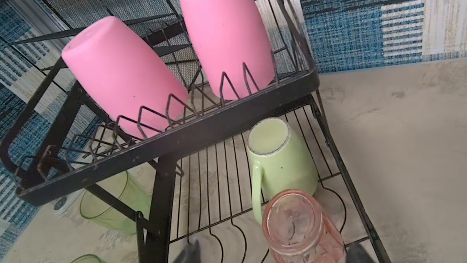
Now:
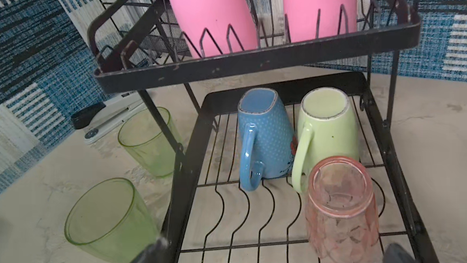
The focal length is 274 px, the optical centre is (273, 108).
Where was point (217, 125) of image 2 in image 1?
[180, 169]
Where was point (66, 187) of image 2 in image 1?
out of view
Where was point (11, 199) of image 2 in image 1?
out of view
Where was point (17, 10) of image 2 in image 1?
out of view
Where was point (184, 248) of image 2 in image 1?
out of view
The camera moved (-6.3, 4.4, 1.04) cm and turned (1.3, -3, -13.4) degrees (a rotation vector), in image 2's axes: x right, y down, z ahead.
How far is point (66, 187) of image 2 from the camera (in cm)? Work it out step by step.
In image 1: out of view, so can't triangulate
Depth ~ 50.3 cm
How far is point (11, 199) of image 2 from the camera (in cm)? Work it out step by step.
In image 1: out of view, so can't triangulate
Depth ~ 50.5 cm
